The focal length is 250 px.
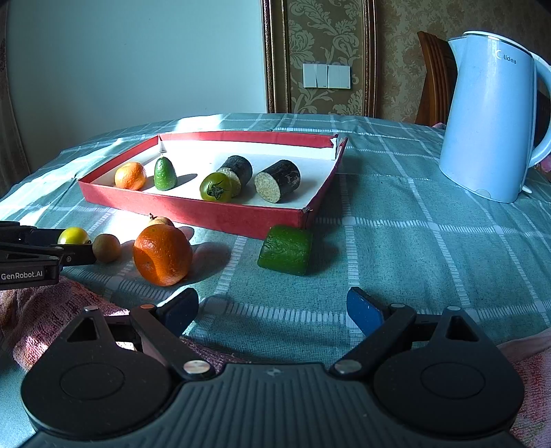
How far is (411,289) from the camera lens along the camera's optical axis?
0.520 feet

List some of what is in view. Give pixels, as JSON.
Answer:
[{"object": "blue kettle", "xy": [492, 117]}, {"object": "pink towel", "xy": [52, 310]}]

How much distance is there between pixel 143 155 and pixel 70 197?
0.146 meters

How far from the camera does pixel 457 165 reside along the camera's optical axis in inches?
11.24

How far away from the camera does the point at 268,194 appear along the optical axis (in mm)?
251

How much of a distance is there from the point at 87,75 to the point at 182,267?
109.5 centimetres

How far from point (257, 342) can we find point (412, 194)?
0.773ft

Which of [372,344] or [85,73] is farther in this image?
[85,73]

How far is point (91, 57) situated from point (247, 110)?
71.5cm

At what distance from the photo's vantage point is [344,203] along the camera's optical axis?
25.4cm

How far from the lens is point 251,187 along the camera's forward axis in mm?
281

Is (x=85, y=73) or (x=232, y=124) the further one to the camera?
(x=85, y=73)

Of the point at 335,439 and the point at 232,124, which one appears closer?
the point at 335,439

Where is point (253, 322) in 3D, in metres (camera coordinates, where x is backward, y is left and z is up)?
(-0.149, 0.011, -0.056)

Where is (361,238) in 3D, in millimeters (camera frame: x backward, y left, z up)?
(-208, -74, -8)

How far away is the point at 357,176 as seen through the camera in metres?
0.304

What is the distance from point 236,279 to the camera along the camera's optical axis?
179 mm

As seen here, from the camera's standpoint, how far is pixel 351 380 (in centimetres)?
5.2
